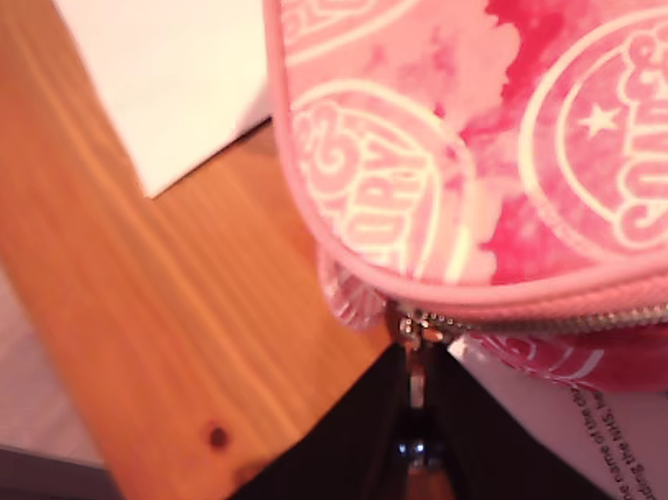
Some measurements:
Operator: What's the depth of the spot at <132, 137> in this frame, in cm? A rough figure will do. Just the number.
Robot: 27
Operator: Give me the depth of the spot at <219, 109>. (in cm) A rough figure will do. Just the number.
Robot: 26
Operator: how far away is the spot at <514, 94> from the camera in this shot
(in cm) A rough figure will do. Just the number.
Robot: 13
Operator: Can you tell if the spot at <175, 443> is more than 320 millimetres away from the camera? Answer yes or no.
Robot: No
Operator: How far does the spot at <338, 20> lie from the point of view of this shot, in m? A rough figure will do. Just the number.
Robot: 0.14
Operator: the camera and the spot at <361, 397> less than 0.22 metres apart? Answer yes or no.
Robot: Yes
